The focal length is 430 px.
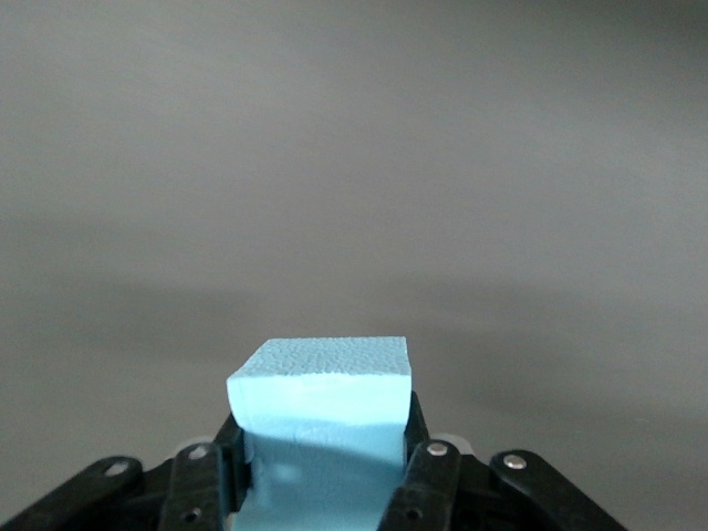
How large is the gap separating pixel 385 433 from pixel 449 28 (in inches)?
12.58

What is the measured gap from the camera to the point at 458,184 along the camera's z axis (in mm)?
359

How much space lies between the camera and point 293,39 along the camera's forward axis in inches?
13.25

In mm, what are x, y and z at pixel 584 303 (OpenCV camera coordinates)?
(203, 30, 381)

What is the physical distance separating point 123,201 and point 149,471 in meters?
0.308

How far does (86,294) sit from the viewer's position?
0.382m

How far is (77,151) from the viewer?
35.6 cm

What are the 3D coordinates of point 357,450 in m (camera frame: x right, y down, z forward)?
(0.000, 0.057, 0.134)

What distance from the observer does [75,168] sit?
1.178ft

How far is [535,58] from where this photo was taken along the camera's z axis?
13.30 inches

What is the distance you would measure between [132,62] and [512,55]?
30.4cm

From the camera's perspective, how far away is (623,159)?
13.94 inches

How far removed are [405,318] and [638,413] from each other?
244 millimetres

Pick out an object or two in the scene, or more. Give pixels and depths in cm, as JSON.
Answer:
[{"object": "blue block", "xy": [320, 381], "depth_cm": 13.2}]

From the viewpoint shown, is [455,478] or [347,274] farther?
[347,274]

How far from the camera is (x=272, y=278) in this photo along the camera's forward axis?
1.239ft

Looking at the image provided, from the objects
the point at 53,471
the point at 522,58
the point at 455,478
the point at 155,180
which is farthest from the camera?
the point at 53,471

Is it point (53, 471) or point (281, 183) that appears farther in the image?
point (53, 471)
